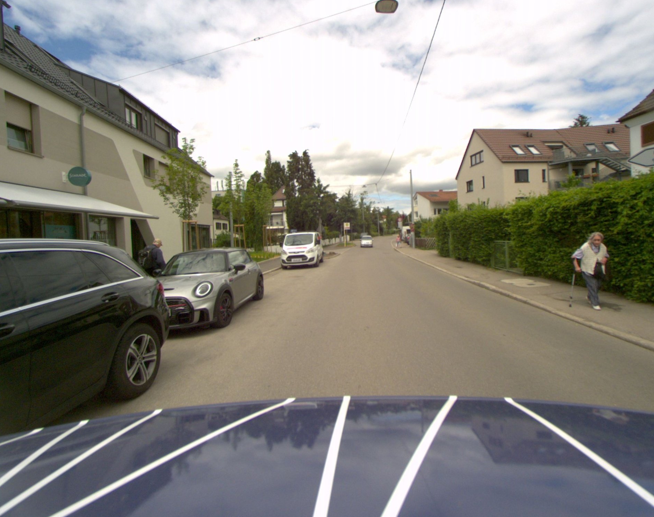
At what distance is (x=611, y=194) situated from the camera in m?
6.18

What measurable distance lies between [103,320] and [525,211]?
10.6 m

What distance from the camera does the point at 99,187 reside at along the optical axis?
13861 mm

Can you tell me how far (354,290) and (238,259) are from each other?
3873 millimetres

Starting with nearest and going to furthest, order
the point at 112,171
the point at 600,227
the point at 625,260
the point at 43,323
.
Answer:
the point at 43,323 < the point at 625,260 < the point at 600,227 < the point at 112,171

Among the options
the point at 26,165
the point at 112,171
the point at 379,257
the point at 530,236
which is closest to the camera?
the point at 530,236

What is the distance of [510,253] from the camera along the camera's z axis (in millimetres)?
12768

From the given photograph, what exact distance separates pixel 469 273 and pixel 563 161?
82.4 feet

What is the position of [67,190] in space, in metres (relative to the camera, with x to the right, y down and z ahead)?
(-9.49, -2.55, 12.17)

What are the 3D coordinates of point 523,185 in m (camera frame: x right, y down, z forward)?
(19.51, -7.21, 29.33)

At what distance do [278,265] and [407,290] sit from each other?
11479mm

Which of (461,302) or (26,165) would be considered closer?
(461,302)

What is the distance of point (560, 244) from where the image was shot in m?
8.33

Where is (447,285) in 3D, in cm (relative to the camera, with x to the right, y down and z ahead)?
(421, 91, 1064)

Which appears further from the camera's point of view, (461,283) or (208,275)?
(461,283)

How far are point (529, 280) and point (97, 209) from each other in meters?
14.7

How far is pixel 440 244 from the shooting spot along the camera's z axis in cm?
1996

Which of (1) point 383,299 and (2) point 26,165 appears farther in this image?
(2) point 26,165

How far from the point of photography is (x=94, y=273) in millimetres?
3246

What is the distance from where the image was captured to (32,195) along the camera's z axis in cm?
1009

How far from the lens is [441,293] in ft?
29.6

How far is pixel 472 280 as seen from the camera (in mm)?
11169

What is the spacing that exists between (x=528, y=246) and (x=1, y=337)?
11586 mm
